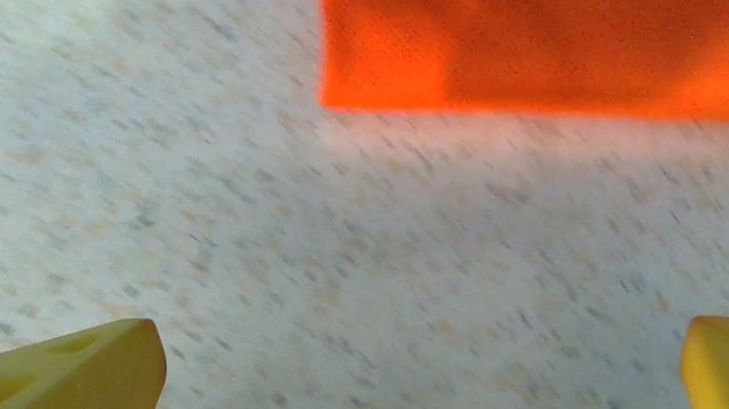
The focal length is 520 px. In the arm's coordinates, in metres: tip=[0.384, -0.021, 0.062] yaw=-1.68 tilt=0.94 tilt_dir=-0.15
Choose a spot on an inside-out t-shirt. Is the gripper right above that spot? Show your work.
Inside-out t-shirt: at (585, 0)
Going straight down, the gripper lands at: (412, 371)
Offset right in the picture ≈ 0.055 m
Offset up in the picture ≈ 0.109 m
Picture right, in the arm's axes = (cos(yaw), sin(yaw)) = (cos(-1.68), sin(-1.68)) = (-0.109, -0.994)
Picture up, in the arm's axes = (-sin(yaw), cos(yaw)) = (0.994, -0.109)
Move = offset right × picture right + offset up × picture up = 0.055 × (-0.109, -0.994) + 0.109 × (0.994, -0.109) = (0.102, -0.067) m
Target = tip + move = (0.384, -0.021) + (0.102, -0.067) = (0.486, -0.088) m
Distance to move = √(0.102² + (-0.067)²) = 0.122 m
Lined up (within 0.02 m)? 0.122 ≥ 0.02, so no
